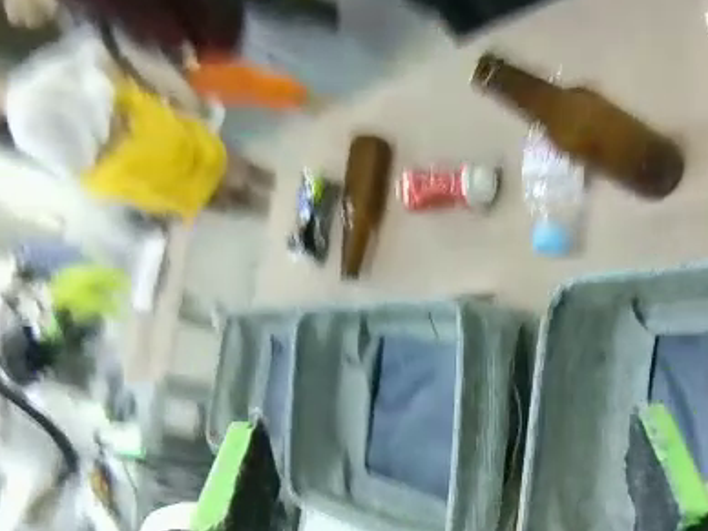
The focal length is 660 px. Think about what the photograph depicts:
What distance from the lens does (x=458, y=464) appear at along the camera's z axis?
50.0 centimetres

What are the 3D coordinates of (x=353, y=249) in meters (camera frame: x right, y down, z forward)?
(-0.002, -0.021, 0.860)

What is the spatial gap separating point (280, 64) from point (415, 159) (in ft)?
4.987

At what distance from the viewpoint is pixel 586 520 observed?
446mm

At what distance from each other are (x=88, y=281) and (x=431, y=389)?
4404mm

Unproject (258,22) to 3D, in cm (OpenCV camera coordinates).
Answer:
(-32.8, -79.0, 206.3)

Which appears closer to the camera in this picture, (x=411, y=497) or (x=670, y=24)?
(x=670, y=24)

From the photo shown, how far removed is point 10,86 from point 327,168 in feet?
5.847

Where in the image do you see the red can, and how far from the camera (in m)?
[435, 185], 0.685 m

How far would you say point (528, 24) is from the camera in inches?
26.77

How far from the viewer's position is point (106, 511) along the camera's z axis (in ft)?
7.749

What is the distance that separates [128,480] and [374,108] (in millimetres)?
1902

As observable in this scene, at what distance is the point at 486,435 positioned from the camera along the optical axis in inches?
20.22

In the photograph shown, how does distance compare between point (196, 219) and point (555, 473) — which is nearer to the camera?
point (555, 473)

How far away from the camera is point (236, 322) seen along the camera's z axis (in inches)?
41.98

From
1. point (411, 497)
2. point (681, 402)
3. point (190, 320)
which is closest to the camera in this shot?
point (681, 402)

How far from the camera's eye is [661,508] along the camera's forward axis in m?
0.106

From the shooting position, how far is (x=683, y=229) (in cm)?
45.5
